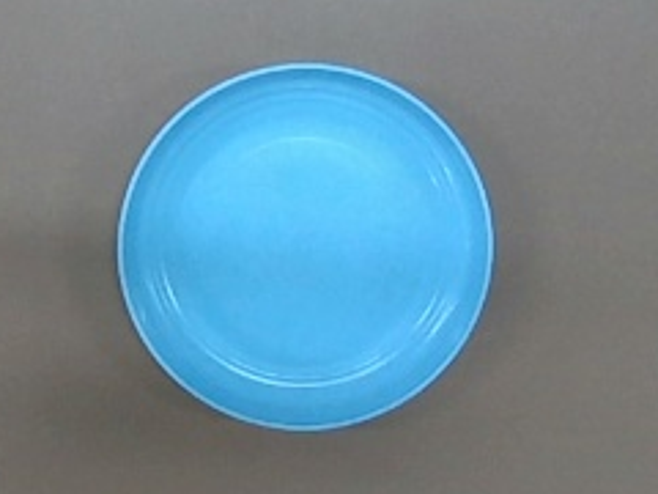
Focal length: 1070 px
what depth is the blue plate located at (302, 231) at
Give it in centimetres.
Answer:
Close to 57.3 cm.
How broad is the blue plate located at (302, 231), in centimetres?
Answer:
Roughly 19.6 cm.
